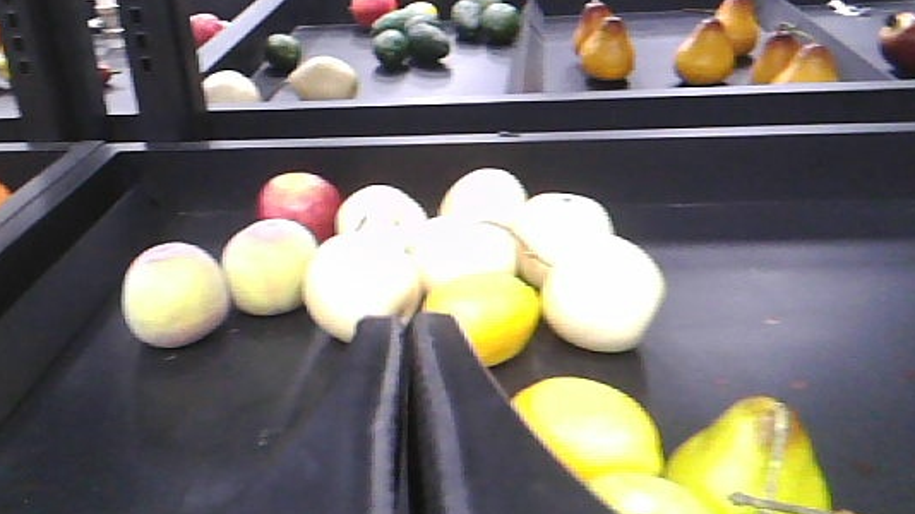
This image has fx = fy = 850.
1. If y grows downward from the top of the photo, does the pear have a smaller y than the lemon?
a. no
b. yes
b
2. If you read the photo like a line of Hebrew text, does the pear come before or after the middle?
a. after
b. before
b
3. Suppose the picture is mirrored left-to-right. Is the lemon then to the left or right of the pear?
a. left
b. right
b
4. Should the camera pan right to bring the pale round fruit seen at (604, 293) to the centre of the shot?
a. no
b. yes
b
5. With a dark bar growing down from the image's top, would the lemon stay uncovered longer than the pear?
a. yes
b. no
a
6. Pulled directly away from the camera, would the pear lead the way ahead of the lemon?
a. yes
b. no
a
